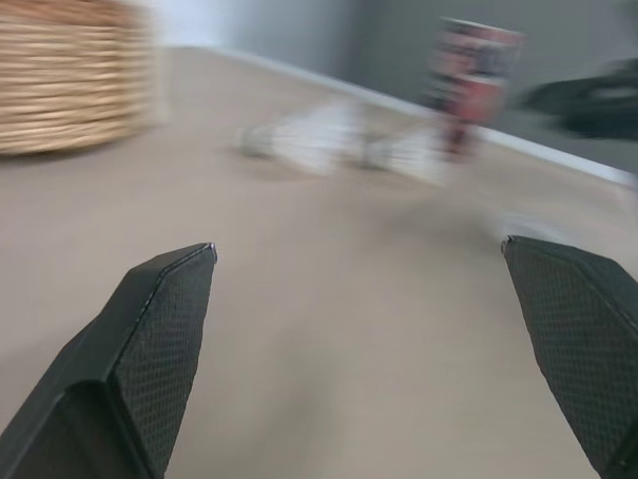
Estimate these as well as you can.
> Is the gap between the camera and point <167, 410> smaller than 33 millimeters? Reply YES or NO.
NO
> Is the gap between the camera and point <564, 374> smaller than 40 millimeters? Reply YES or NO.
NO
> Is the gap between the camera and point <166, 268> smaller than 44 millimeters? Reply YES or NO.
NO
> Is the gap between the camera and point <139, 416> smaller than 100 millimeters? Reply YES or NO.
YES
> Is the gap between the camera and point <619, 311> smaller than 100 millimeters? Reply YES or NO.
YES
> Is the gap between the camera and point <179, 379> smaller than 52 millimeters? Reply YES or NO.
NO
